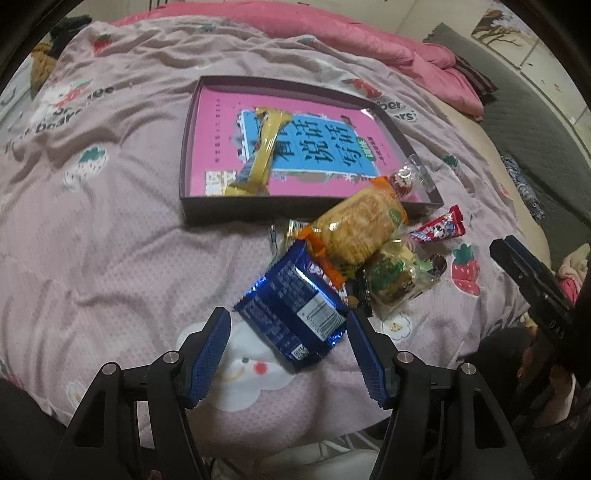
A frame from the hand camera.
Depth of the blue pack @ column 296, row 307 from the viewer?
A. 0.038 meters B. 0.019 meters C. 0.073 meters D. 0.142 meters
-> D.
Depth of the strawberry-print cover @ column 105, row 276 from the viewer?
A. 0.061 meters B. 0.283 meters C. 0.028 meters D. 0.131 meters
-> D.
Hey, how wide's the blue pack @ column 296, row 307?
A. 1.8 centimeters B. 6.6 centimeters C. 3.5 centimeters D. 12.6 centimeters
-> B.
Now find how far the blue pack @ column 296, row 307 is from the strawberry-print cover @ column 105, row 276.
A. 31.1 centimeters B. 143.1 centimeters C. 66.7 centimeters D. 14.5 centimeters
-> D.
